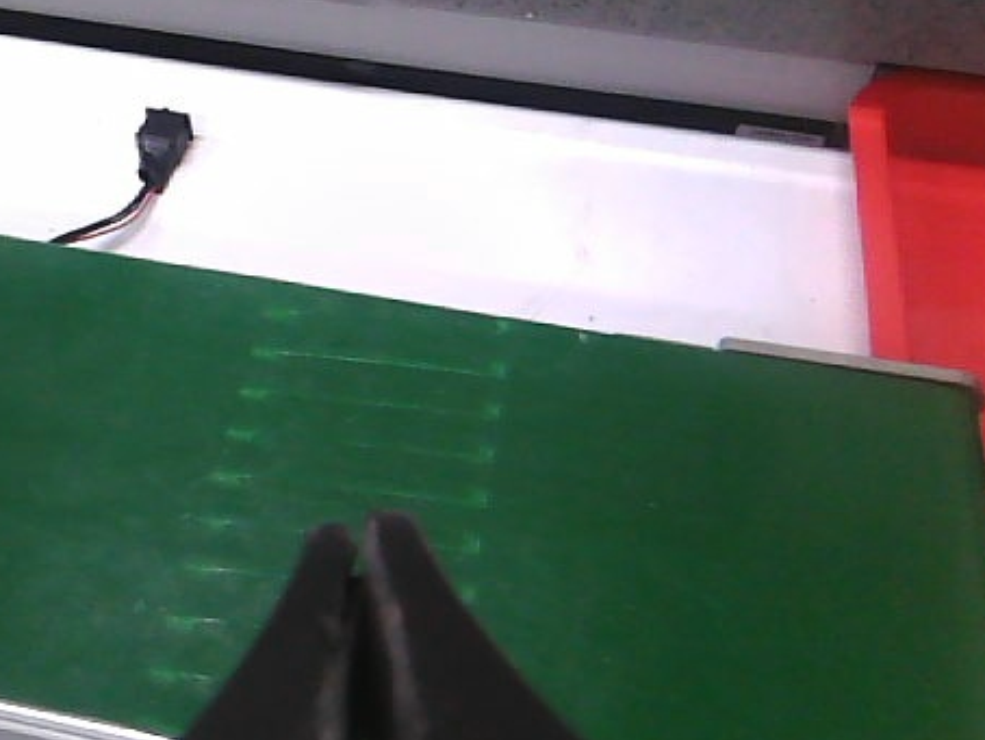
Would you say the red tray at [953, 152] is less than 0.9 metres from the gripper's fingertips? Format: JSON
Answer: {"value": true}
